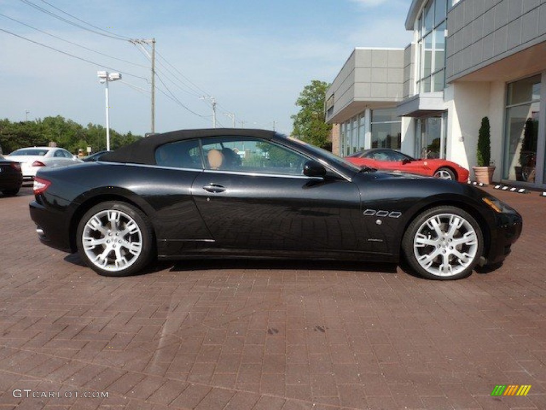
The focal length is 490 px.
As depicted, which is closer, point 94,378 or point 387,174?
point 94,378

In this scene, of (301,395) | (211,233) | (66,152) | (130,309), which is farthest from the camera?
(66,152)

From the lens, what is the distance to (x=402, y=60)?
96.3 ft

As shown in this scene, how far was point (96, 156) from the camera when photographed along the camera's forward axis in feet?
81.6

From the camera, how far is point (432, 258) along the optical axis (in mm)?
4656

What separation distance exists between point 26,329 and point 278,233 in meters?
2.24

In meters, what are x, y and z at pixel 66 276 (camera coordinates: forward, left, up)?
(4.92, 2.09, -0.73)

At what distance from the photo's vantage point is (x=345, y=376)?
2840 millimetres

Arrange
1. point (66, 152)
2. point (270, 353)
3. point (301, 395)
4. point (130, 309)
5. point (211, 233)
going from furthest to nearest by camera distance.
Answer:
point (66, 152) > point (211, 233) > point (130, 309) > point (270, 353) > point (301, 395)

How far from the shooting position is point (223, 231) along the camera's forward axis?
15.4 ft

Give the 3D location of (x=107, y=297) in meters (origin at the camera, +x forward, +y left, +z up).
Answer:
(4.26, 1.45, -0.81)

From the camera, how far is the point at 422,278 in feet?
15.6

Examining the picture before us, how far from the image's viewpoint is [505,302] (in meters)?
4.10

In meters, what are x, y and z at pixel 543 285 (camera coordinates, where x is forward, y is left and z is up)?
(4.55, -2.54, -0.76)

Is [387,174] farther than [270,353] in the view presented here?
Yes

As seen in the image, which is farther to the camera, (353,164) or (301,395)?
(353,164)

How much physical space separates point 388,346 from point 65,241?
3.37 meters

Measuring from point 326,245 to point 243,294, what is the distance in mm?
946

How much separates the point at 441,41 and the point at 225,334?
73.1ft

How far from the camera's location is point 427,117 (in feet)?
79.4

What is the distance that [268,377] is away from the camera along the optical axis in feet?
9.29

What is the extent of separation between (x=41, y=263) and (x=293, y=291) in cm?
301

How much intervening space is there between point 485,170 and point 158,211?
16.0 meters
